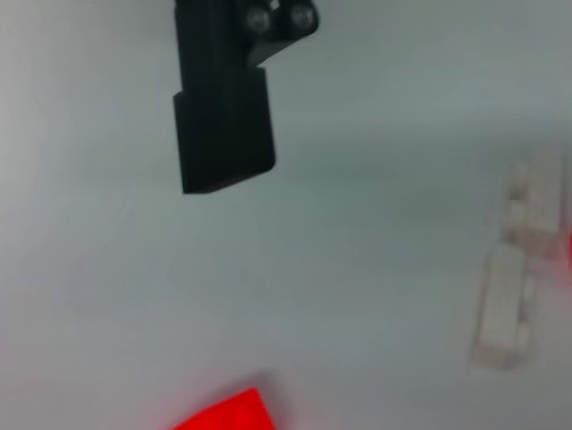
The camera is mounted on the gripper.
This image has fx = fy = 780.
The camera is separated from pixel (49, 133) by 25.1 cm.
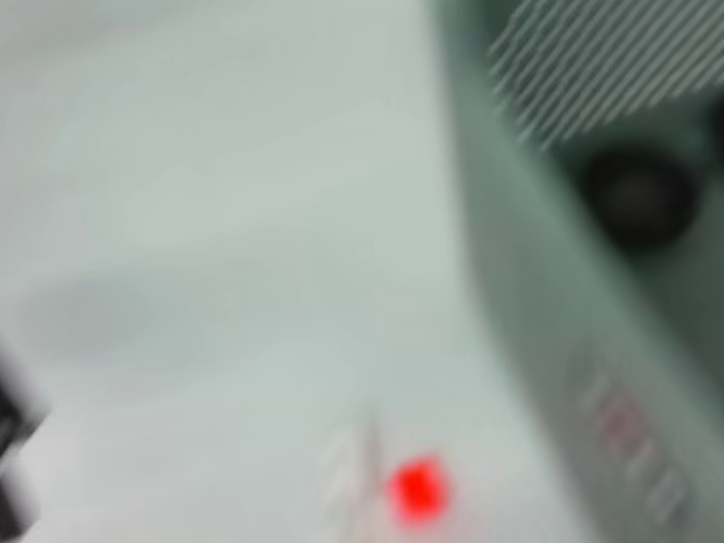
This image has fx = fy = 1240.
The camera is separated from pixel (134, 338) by 47.9 cm.
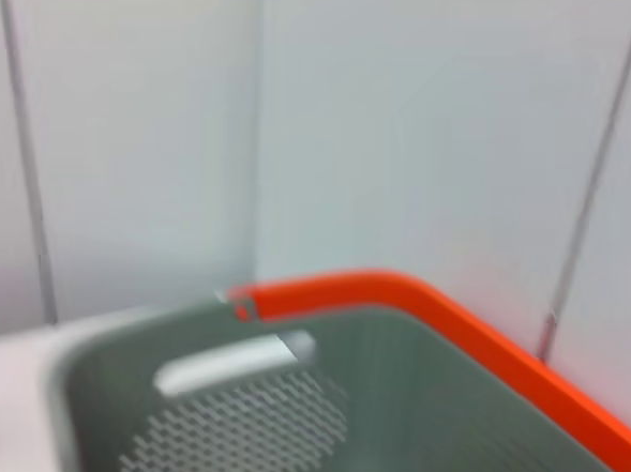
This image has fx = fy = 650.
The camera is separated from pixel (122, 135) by 63.4 cm.
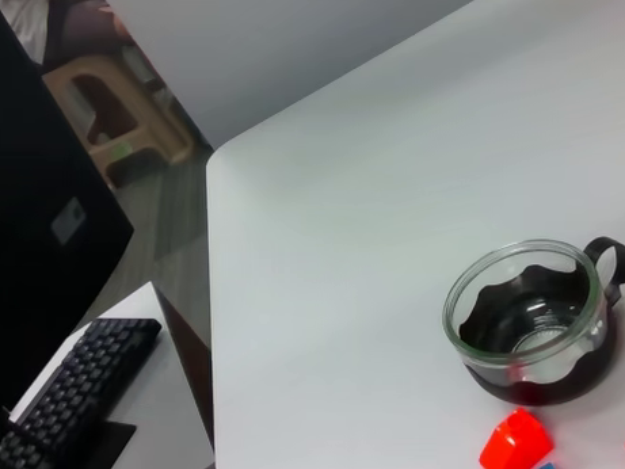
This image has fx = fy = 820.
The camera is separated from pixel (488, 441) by 38.1 cm.
